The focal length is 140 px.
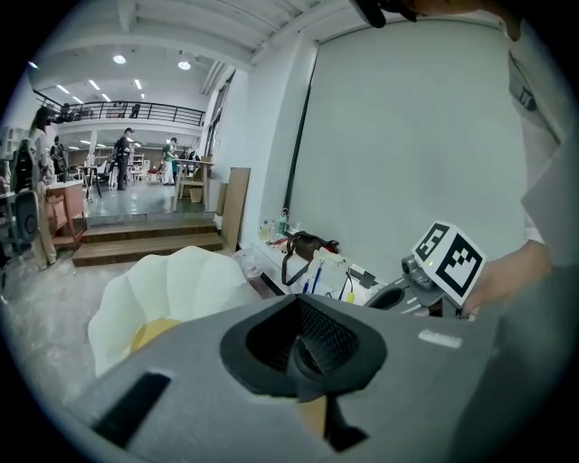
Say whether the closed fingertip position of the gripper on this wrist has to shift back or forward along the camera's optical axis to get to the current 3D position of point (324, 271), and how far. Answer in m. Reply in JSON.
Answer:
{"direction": "forward", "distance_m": 0.637}

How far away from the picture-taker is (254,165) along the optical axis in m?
1.201

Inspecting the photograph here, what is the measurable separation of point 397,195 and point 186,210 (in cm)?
244.7

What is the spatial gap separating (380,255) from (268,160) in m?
1.063

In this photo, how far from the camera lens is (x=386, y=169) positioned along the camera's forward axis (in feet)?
2.168

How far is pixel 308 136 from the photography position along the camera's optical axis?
104.0 centimetres

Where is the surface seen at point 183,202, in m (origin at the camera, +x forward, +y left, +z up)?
(2.058, 1.988, 0.496)

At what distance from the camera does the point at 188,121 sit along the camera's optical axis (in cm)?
397.5

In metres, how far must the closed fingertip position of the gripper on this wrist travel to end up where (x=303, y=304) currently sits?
0.017

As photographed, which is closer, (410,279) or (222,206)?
(410,279)

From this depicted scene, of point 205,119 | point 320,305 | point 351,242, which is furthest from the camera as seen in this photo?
point 205,119

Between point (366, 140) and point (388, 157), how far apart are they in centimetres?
18.5

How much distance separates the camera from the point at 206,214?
1.840 m

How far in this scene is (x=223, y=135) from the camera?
6.649 ft

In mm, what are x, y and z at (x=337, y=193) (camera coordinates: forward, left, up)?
(913, -311, 249)

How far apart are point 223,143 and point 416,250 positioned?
2.772 meters

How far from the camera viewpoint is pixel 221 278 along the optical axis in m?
0.576

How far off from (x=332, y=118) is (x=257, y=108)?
0.869m

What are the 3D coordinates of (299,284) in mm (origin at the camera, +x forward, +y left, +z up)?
(857, -43, -360)

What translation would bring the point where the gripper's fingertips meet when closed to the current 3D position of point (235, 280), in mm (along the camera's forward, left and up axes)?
(464, 270, -181)

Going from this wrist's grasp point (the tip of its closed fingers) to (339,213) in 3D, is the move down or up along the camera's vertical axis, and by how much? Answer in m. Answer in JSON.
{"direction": "up", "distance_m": 0.162}

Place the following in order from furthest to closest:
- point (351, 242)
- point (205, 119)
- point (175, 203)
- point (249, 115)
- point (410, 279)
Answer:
1. point (205, 119)
2. point (175, 203)
3. point (249, 115)
4. point (351, 242)
5. point (410, 279)

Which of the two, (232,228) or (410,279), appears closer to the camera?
(410,279)

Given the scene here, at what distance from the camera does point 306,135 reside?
105.0 centimetres

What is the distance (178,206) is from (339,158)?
2.329 metres

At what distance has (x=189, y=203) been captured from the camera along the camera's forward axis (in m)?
2.046

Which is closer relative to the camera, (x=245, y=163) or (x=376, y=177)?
(x=376, y=177)
